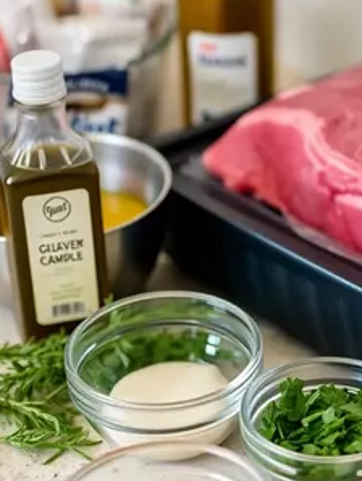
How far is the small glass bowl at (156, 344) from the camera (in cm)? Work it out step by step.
Opposite edges: (64, 365), (262, 365)
Real size ≈ 15.8 cm
Size in the image = 262 - 64 = 198 px
Focal length ≈ 1190 px
Depth = focal length · real size / size in the image = 1190 · 15.8 / 198 = 95.0 cm
